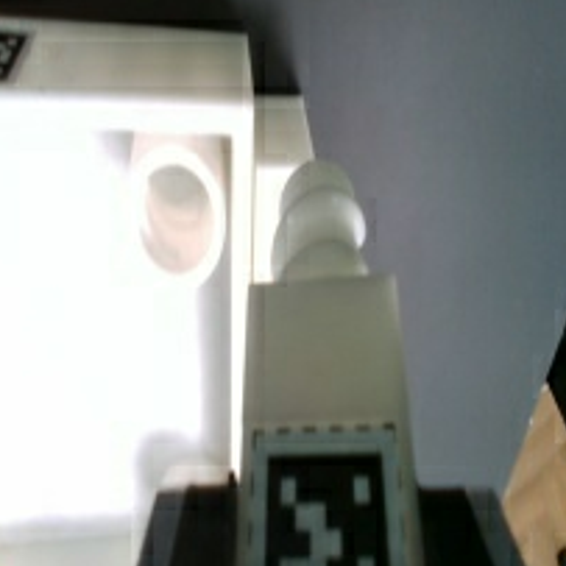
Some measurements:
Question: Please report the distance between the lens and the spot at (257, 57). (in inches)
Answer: I'd say 6.4 inches.

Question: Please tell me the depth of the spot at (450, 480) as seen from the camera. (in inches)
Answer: Approximately 10.7 inches.

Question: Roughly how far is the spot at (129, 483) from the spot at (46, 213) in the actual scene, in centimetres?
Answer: It's about 8.9 centimetres.

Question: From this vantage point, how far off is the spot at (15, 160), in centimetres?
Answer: Roughly 16.3 centimetres.

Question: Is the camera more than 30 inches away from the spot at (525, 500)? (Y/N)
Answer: Y

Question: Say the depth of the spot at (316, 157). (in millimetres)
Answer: 181 millimetres, roughly.

